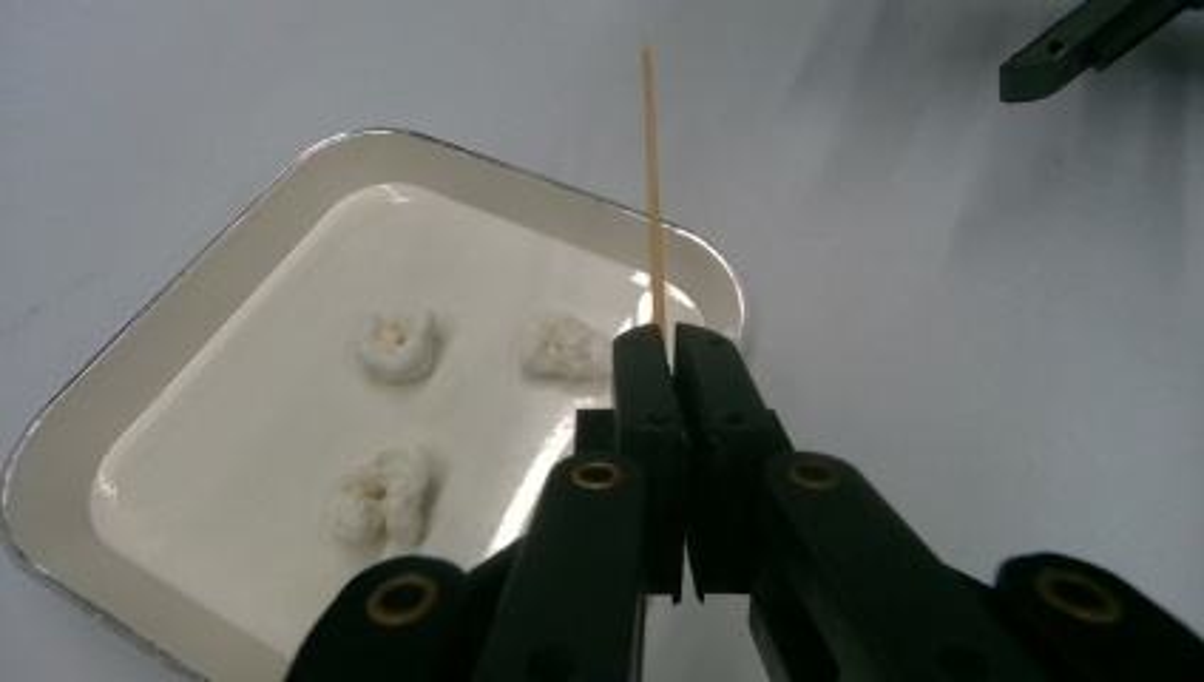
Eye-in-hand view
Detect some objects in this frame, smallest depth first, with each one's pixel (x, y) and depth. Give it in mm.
white tray: [177, 487]; 160 mm
white cotton ball: [401, 345]; 169 mm
white cotton ball: [563, 345]; 171 mm

